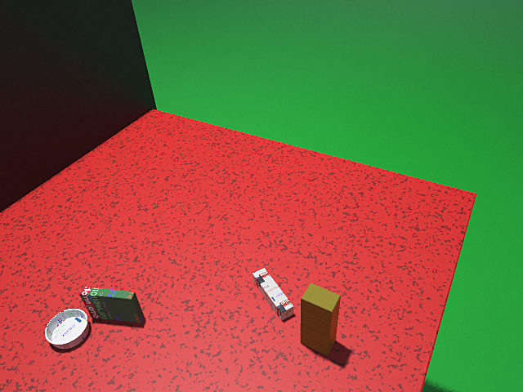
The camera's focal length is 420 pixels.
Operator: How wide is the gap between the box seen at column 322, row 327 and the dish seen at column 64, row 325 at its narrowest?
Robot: 27.1 centimetres
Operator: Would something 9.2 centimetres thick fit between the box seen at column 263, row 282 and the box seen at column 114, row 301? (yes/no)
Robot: yes
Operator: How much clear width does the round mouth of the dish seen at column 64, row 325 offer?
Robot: 4.9 centimetres
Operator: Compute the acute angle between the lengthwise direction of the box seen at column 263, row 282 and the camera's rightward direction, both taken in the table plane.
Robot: 60°
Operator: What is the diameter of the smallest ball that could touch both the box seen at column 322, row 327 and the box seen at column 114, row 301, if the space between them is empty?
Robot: 20.9 centimetres
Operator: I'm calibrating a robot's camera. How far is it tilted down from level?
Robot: 40°
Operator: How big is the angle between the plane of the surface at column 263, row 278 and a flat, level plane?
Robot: 1°
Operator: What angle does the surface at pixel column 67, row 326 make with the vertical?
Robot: 90°
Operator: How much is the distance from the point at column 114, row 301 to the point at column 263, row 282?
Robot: 19.2 centimetres
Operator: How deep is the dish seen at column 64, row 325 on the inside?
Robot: 1.3 centimetres
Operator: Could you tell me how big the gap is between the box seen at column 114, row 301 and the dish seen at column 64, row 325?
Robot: 0.4 centimetres
